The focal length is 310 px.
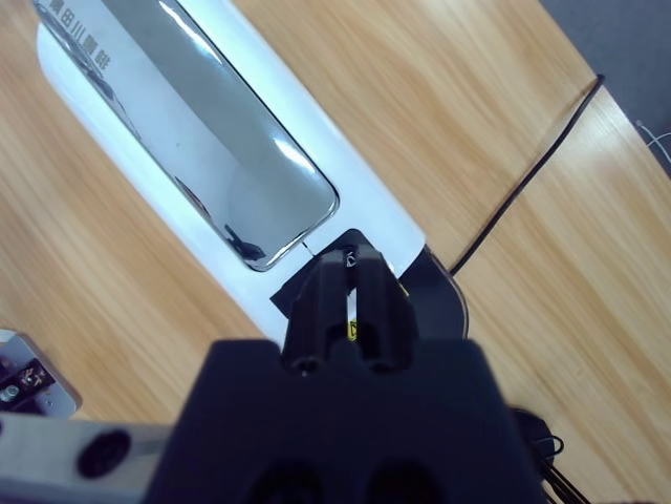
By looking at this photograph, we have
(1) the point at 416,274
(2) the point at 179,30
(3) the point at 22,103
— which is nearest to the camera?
(2) the point at 179,30

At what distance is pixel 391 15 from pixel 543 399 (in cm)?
47.2

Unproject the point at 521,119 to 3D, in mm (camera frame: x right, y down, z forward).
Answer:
(200, -167, 349)

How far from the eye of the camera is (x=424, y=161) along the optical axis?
13.74 inches

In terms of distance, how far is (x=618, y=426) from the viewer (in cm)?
37.0

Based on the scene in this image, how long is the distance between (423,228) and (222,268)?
26.1cm

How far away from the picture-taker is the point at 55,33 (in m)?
0.126

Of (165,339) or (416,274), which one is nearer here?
(416,274)

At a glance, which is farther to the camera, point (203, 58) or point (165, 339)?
point (165, 339)

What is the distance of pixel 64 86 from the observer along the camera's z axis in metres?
0.137

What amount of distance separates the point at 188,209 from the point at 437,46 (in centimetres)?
34.9

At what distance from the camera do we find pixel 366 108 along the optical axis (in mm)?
346

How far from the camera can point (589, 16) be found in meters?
1.088

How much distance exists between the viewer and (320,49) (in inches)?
13.44

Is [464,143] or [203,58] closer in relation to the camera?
[203,58]

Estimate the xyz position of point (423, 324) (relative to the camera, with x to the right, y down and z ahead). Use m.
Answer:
(0.047, 0.035, 0.187)

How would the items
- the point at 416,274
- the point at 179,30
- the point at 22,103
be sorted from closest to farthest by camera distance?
the point at 179,30, the point at 416,274, the point at 22,103

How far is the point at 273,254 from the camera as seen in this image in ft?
0.433

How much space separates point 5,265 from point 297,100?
0.423 meters

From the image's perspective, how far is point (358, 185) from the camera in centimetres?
13.7

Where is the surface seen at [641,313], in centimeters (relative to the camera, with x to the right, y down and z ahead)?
(35.3, 5.5, 36.2)

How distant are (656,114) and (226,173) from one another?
164.9 centimetres

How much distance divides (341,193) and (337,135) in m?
0.031
